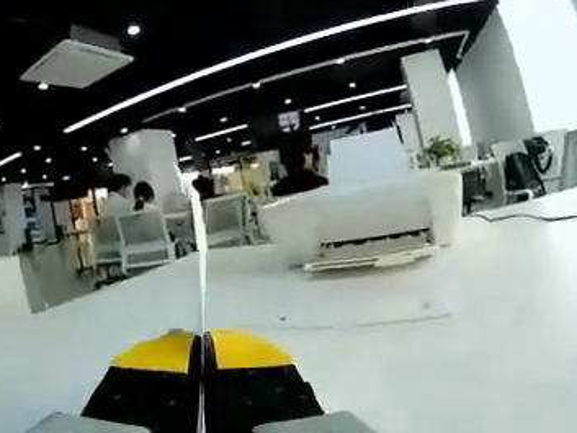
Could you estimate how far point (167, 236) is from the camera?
2.936 m

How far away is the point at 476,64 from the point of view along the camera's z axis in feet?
15.691

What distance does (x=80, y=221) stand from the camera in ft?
14.484

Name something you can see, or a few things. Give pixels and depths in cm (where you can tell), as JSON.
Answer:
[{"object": "loose flat sheet", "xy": [330, 311], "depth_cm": 47.9}, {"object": "white printer-like box", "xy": [363, 221], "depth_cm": 72.1}, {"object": "white table", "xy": [494, 337]}]

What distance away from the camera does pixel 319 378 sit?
308 mm

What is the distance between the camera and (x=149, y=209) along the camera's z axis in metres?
2.885

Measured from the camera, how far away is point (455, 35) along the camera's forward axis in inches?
178.11

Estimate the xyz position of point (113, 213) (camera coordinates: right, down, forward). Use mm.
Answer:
(-1639, -7, 2959)

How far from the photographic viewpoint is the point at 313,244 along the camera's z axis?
2.475ft

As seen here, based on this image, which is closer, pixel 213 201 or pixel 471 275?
pixel 471 275

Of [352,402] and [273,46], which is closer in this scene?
[352,402]

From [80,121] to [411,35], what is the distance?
5327 mm

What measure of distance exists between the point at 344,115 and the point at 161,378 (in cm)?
608.1

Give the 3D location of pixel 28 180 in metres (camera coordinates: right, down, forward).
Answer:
(-3.852, -0.463, 4.076)

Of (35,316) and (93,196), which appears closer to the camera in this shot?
(35,316)

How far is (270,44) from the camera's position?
12.977 feet

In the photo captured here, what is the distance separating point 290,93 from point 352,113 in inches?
45.02

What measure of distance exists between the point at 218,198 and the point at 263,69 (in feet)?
10.132
